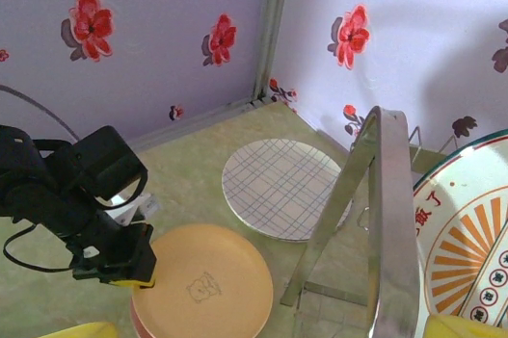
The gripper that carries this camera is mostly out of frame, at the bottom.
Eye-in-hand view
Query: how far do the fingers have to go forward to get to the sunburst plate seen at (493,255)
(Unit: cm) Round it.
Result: 13
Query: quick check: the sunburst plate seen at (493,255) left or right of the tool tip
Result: right
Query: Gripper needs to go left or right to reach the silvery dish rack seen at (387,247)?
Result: right
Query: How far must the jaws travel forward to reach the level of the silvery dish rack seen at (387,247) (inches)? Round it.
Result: 4
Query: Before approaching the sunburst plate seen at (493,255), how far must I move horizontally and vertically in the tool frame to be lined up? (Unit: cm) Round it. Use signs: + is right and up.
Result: [14, -6]
